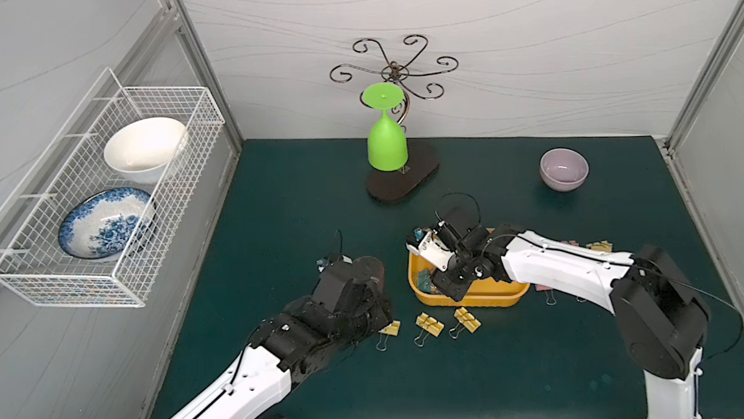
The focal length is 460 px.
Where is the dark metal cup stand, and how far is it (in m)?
(369, 66), 0.939 m
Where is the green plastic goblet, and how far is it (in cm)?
(388, 144), 91.4 cm
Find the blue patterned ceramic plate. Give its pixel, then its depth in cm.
(111, 217), 66.6 cm
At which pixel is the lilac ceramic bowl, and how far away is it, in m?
(563, 170), 1.146 m
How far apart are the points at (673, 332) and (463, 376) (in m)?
0.447
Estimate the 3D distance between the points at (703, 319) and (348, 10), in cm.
85.9
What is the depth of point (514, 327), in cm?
90.9
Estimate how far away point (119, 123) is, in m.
0.757
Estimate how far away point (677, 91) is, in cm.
115.7
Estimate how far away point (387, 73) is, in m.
0.928
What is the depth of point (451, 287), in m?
0.825
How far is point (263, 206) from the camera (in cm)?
110.3
